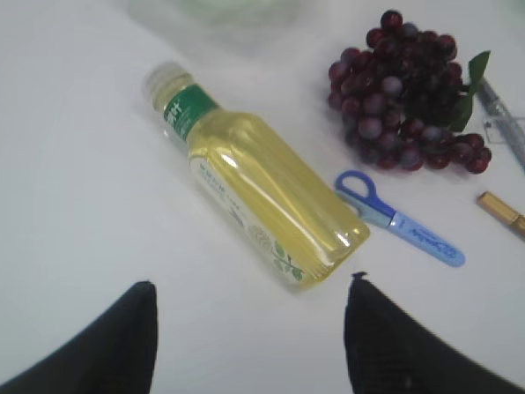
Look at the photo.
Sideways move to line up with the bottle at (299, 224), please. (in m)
0.034 meters right, more or less.
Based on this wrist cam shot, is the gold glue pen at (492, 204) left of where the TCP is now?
No
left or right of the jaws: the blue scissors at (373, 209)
The answer is right.
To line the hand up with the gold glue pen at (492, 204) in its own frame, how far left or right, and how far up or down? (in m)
You'd move 0.211 meters right and 0.069 meters down.
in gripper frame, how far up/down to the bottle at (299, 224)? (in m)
Shift 0.050 meters down.
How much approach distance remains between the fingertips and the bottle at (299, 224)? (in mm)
167 millimeters or so.
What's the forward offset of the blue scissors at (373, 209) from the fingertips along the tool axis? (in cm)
23.5 centimeters more.
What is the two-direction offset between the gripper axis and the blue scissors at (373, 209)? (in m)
Move 0.104 meters right and 0.067 meters down.
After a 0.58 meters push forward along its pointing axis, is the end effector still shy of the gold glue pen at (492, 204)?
No
